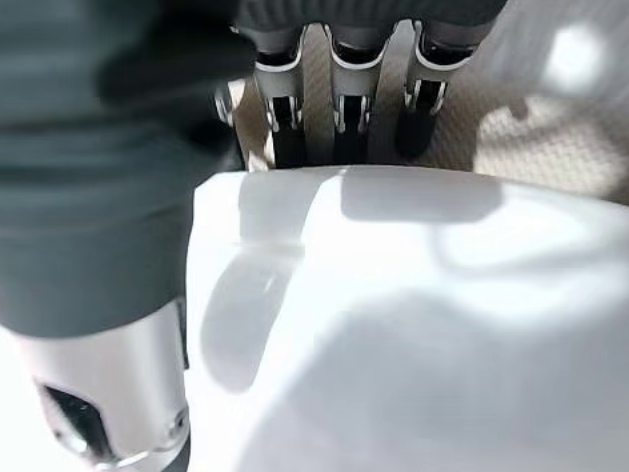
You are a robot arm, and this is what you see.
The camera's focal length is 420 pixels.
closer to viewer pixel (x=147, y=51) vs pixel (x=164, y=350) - Pixel (x=147, y=51)
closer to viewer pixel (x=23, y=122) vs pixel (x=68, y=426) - Pixel (x=23, y=122)
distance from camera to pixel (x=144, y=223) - 5.9 cm
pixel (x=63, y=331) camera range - 6.2 cm
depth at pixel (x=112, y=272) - 6.0 cm
